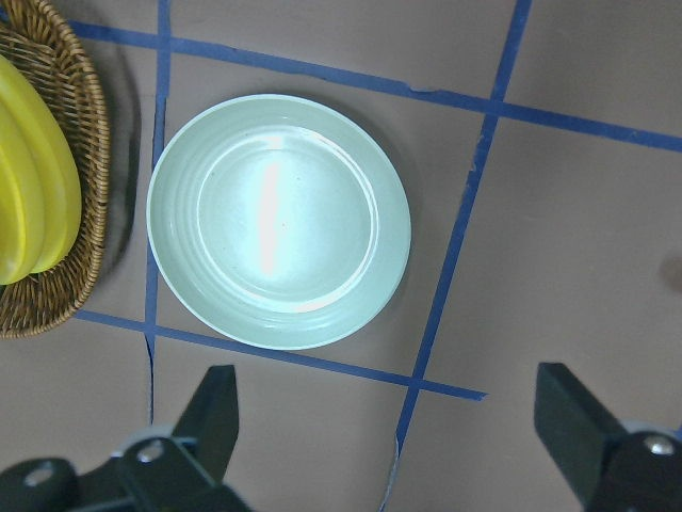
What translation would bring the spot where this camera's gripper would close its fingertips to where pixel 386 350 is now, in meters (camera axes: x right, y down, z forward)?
(0.021, 0.044, 0.271)

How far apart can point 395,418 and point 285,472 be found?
12.7cm

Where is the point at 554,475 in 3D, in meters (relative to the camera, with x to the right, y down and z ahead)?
(0.192, 0.206, 0.465)

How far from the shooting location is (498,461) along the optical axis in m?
0.464

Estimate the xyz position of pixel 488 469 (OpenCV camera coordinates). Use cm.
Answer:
(13.1, 20.3, 46.9)

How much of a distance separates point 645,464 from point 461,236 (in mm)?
301

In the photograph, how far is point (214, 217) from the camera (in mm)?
390

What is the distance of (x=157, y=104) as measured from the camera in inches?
14.54

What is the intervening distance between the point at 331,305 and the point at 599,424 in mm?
302

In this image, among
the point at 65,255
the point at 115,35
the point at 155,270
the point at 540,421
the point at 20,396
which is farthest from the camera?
the point at 20,396

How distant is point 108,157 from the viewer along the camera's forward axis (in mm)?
351

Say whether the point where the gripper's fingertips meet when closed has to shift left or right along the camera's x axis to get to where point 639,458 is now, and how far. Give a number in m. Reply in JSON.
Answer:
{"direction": "right", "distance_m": 0.045}

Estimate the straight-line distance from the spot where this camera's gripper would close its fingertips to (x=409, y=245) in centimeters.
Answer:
21.7

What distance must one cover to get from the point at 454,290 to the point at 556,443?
27.8 centimetres

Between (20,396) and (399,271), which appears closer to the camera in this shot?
(399,271)

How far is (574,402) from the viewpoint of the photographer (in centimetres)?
11.9

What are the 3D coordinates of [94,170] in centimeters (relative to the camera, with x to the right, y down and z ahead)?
(-18.2, -6.0, 35.6)

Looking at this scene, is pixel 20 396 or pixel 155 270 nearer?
pixel 155 270

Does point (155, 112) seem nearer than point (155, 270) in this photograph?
Yes

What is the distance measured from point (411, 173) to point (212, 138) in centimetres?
14.8

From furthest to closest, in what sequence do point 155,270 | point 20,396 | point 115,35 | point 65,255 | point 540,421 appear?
point 20,396 > point 155,270 > point 65,255 > point 115,35 > point 540,421

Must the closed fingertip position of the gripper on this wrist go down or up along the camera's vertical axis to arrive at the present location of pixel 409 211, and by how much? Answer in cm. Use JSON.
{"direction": "up", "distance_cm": 7.2}

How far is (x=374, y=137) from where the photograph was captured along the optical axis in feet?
1.201

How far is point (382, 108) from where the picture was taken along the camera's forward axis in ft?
1.177

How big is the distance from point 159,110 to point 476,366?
0.329 meters

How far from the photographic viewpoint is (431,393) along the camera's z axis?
0.442 meters

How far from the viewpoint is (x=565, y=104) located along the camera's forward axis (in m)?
0.348
